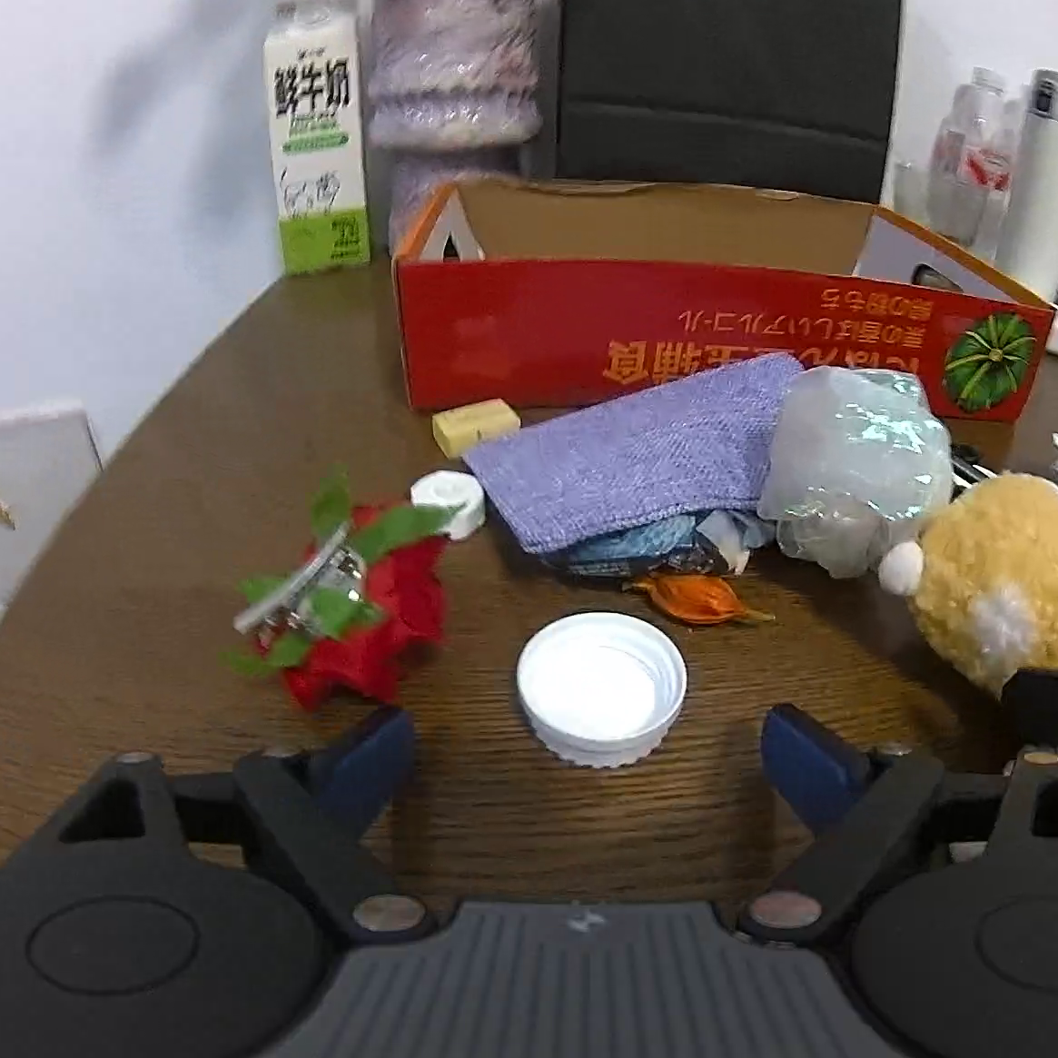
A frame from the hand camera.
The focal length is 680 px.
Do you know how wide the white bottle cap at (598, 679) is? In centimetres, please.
4.1 cm
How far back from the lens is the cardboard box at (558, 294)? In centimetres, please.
26.3 cm
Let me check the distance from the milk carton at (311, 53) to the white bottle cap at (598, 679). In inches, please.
19.7 in
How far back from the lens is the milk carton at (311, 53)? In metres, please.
0.376 m
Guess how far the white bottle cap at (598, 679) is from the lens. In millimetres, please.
165 mm
